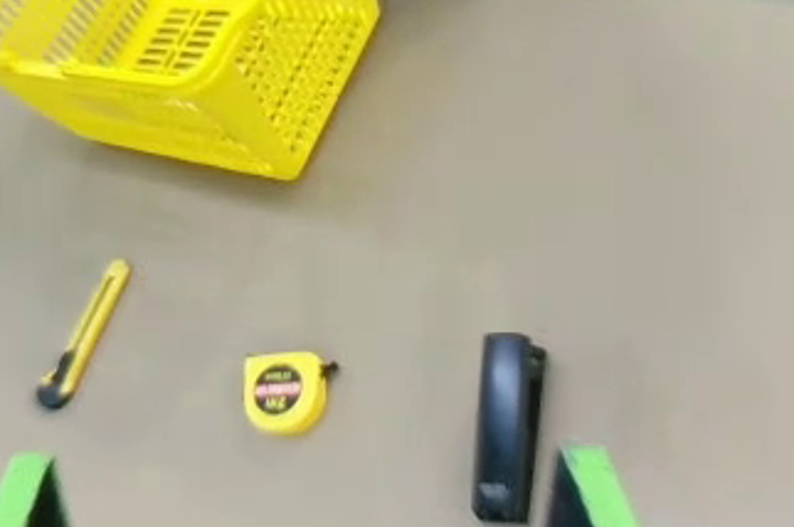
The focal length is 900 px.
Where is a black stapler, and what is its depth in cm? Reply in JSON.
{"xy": [514, 365], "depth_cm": 52.4}
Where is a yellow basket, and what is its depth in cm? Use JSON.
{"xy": [176, 1], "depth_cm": 93.3}
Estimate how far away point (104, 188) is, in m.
0.847
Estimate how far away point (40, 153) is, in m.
0.922
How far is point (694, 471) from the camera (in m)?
0.494
